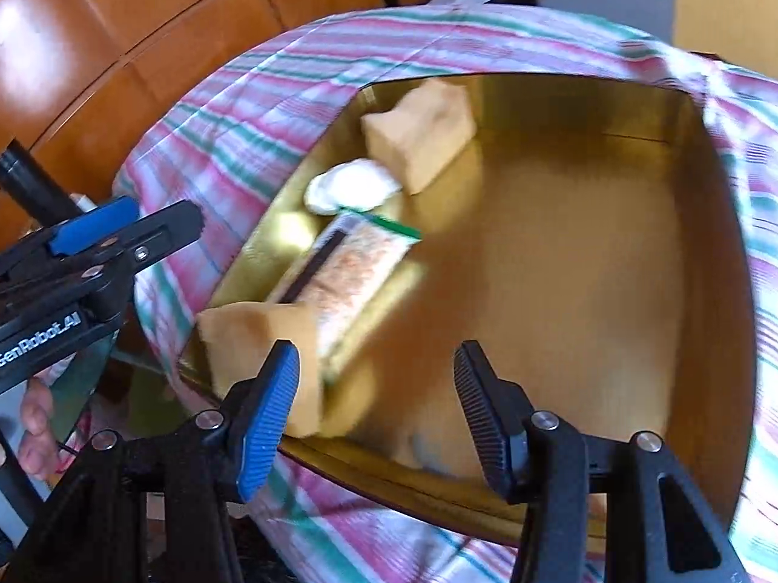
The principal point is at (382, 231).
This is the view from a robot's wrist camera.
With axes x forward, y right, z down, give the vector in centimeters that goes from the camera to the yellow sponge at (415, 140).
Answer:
(24.9, 2.7, -7.4)
